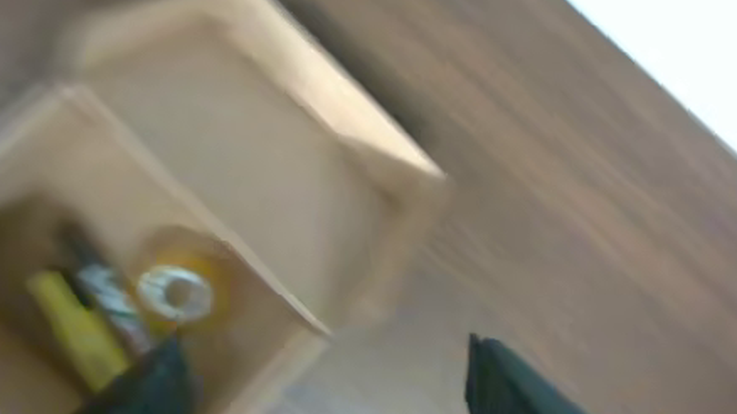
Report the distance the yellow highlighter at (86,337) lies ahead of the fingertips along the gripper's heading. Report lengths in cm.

20.4

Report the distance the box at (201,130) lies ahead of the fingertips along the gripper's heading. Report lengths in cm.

22.5

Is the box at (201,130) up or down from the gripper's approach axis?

down

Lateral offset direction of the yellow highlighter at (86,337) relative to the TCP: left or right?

left

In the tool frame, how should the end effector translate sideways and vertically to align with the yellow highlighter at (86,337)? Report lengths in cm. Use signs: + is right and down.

(-16.3, 18.0)

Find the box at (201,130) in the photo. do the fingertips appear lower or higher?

lower

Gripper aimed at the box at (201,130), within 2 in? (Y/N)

N

